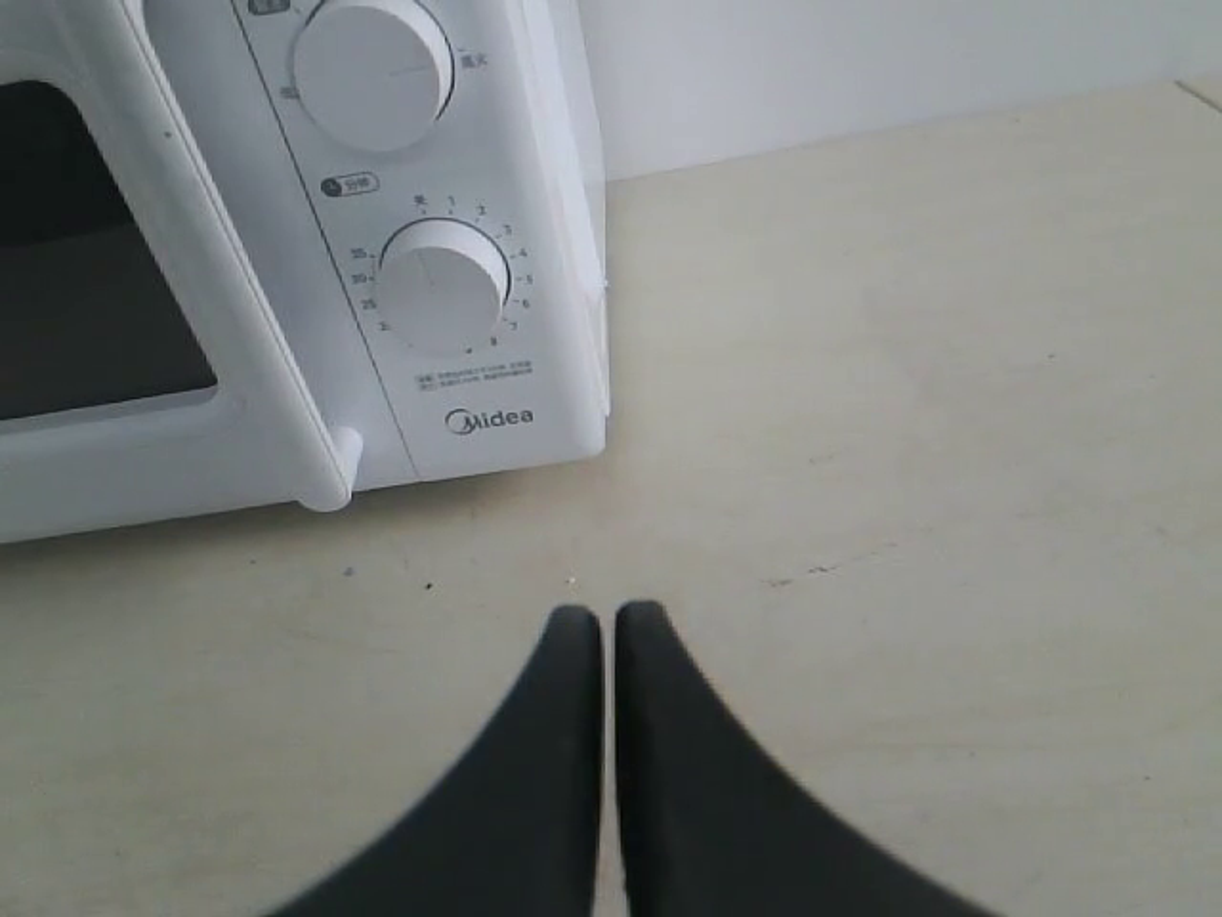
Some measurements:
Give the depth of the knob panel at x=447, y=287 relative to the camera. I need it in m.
0.324

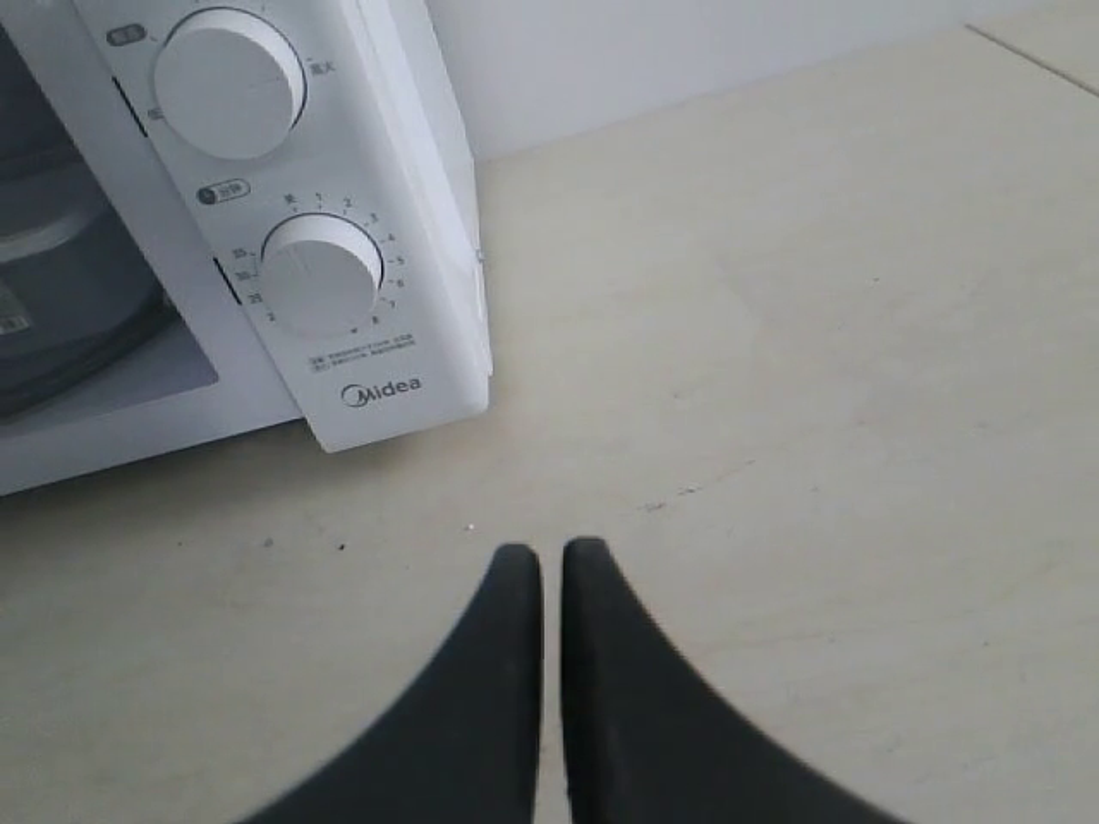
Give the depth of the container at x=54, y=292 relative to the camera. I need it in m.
0.434

